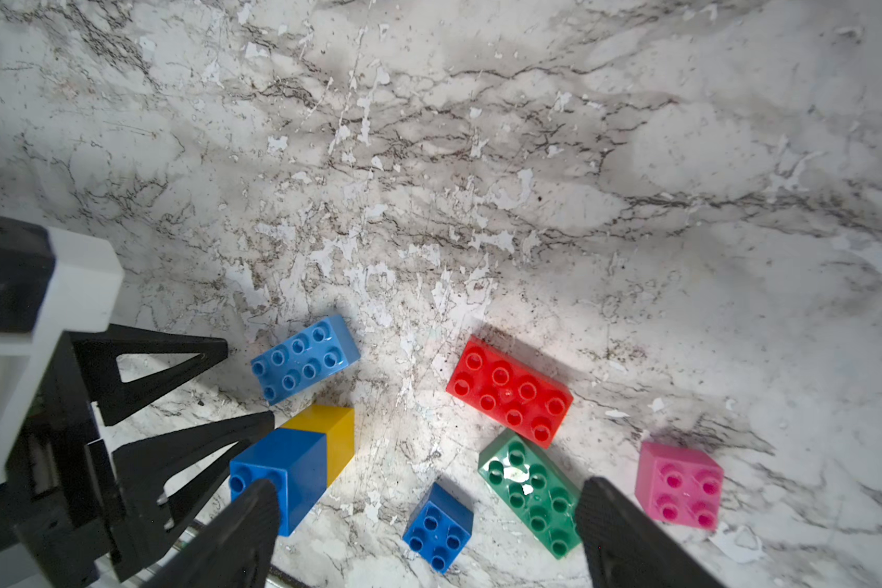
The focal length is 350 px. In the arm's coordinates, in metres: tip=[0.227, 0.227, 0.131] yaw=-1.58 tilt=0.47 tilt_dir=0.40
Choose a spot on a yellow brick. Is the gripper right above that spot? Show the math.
Yellow brick: pixel (328, 420)
Going straight down, the gripper lands at: (457, 391)
Error right in the image ≈ -0.081 m
Error up in the image ≈ -0.023 m
Image right, in the arm's axes = (cos(yaw), sin(yaw)) = (cos(-1.58), sin(-1.58)) = (-0.009, -1.000)
Image up, in the arm's axes = (-sin(yaw), cos(yaw)) = (1.000, -0.009)
Move = error right · image right + error up · image up = -0.081 · (-0.009, -1.000) + (-0.023) · (1.000, -0.009) = (-0.022, 0.081) m
Target = tip + move = (0.227, 0.227) + (-0.022, 0.081) = (0.205, 0.308) m
Distance to move = √((-0.022)² + 0.081²) = 0.084 m
Lined up (within 0.02 m)? 0.084 ≥ 0.02, so no
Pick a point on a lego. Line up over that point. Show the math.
Lego: pixel (495, 383)
Going straight down, the gripper lands at: (457, 391)
Error right in the image ≈ 0.021 m
Error up in the image ≈ 0.005 m
Image right, in the arm's axes = (cos(yaw), sin(yaw)) = (cos(-1.58), sin(-1.58)) = (-0.009, -1.000)
Image up, in the arm's axes = (-sin(yaw), cos(yaw)) = (1.000, -0.009)
Move = error right · image right + error up · image up = 0.021 · (-0.009, -1.000) + 0.005 · (1.000, -0.009) = (0.005, -0.021) m
Target = tip + move = (0.227, 0.227) + (0.005, -0.021) = (0.232, 0.206) m
Distance to move = √(0.005² + (-0.021)²) = 0.022 m
Already lined up (within 0.02 m)? 0.022 ≥ 0.02, so no
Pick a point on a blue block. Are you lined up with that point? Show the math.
Blue block: pixel (318, 352)
Going straight down, the gripper lands at: (457, 391)
Error right in the image ≈ -0.088 m
Error up in the image ≈ 0.016 m
Image right, in the arm's axes = (cos(yaw), sin(yaw)) = (cos(-1.58), sin(-1.58)) = (-0.009, -1.000)
Image up, in the arm's axes = (-sin(yaw), cos(yaw)) = (1.000, -0.009)
Move = error right · image right + error up · image up = -0.088 · (-0.009, -1.000) + 0.016 · (1.000, -0.009) = (0.017, 0.088) m
Target = tip + move = (0.227, 0.227) + (0.017, 0.088) = (0.244, 0.315) m
Distance to move = √(0.017² + 0.088²) = 0.090 m
Lined up (within 0.02 m)? 0.090 ≥ 0.02, so no
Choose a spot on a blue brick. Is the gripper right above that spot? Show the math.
Blue brick: pixel (439, 530)
Going straight down, the gripper lands at: (457, 391)
Error right in the image ≈ -0.011 m
Error up in the image ≈ -0.082 m
Image right, in the arm's axes = (cos(yaw), sin(yaw)) = (cos(-1.58), sin(-1.58)) = (-0.009, -1.000)
Image up, in the arm's axes = (-sin(yaw), cos(yaw)) = (1.000, -0.009)
Move = error right · image right + error up · image up = -0.011 · (-0.009, -1.000) + (-0.082) · (1.000, -0.009) = (-0.082, 0.012) m
Target = tip + move = (0.227, 0.227) + (-0.082, 0.012) = (0.145, 0.239) m
Distance to move = √((-0.082)² + 0.012²) = 0.083 m
Lined up (within 0.02 m)? 0.083 ≥ 0.02, so no
